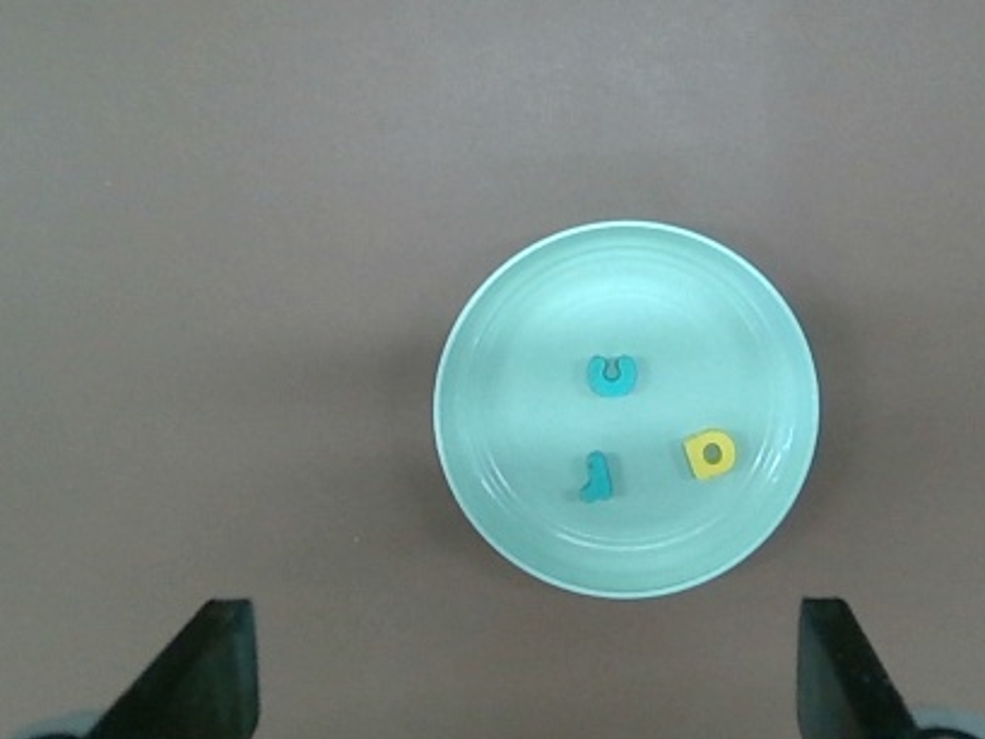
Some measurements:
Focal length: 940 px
**Quick one: fingertip distance to the mint-green plate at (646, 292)? I need it in millimeters. Digits only.**
335

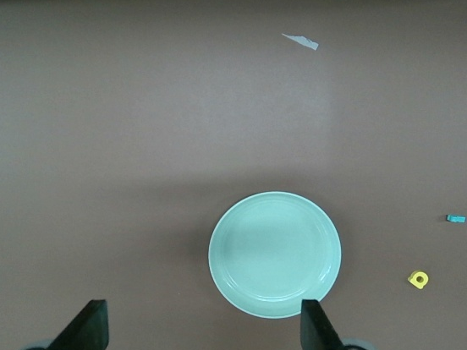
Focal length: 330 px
**Quick one: fingertip distance to the mint-green plate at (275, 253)? I need it in millimeters. Digits only.**
359

